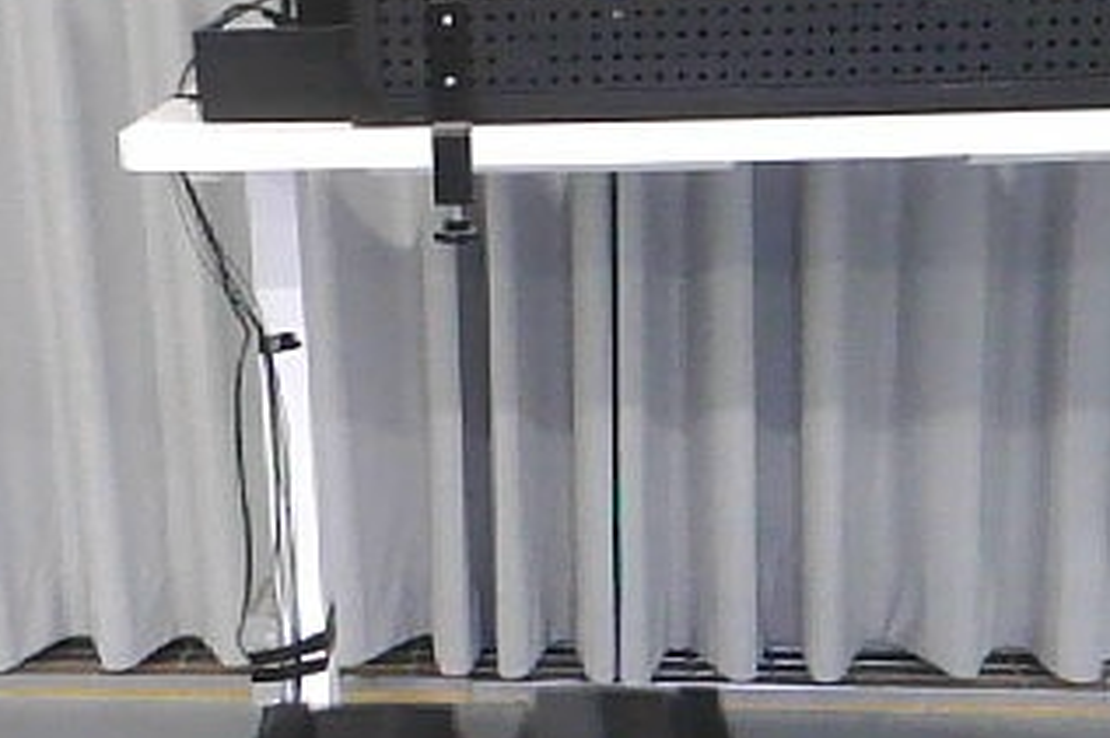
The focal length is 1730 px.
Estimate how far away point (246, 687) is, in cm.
222.9
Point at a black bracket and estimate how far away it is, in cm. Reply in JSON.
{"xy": [446, 22], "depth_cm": 127.7}
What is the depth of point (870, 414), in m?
2.093
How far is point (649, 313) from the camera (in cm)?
203.6
